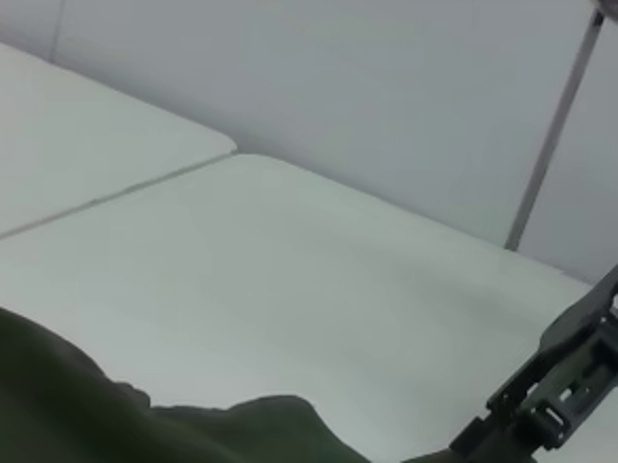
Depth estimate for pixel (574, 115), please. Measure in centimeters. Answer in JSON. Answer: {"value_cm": 82.4}
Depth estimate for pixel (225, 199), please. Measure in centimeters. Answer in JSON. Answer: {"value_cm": 78.6}
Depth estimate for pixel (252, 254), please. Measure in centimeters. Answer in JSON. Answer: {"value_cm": 71.2}
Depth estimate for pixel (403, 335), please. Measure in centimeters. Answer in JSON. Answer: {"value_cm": 66.8}
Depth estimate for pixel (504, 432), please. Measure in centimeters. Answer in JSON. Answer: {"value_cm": 50.7}
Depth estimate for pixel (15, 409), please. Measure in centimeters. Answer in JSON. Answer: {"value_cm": 47.6}
